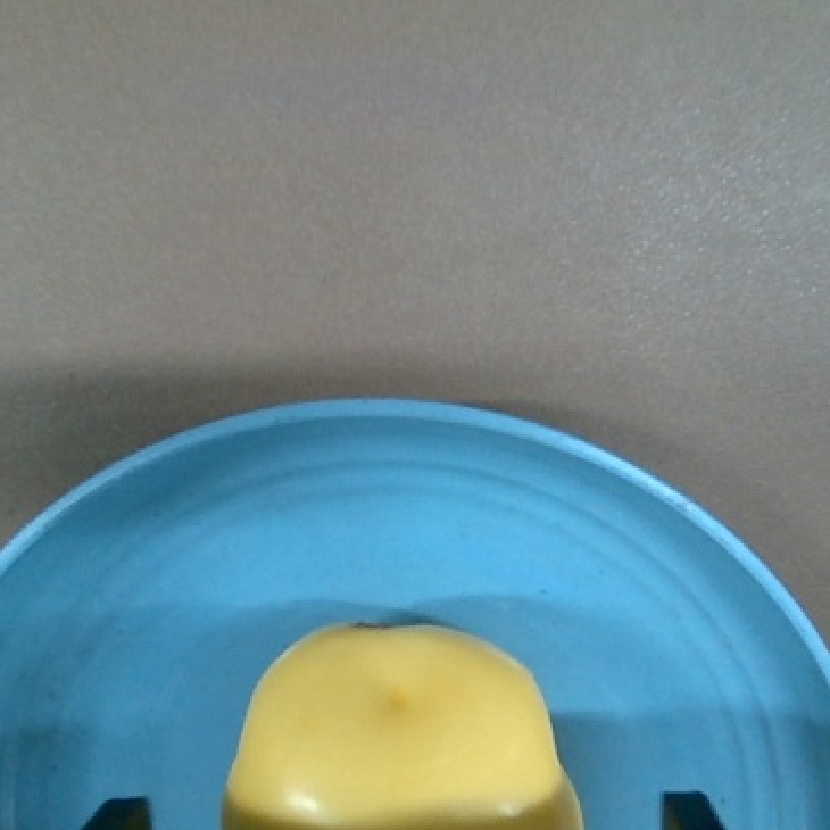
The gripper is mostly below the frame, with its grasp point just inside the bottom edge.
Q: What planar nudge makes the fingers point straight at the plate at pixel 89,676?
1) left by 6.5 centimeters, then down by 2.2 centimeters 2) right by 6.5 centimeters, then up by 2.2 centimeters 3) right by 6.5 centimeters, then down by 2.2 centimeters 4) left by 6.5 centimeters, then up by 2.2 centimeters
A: 4
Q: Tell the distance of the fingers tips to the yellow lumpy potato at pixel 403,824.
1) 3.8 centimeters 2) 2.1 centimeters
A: 2
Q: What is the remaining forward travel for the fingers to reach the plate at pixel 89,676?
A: 1.7 centimeters.
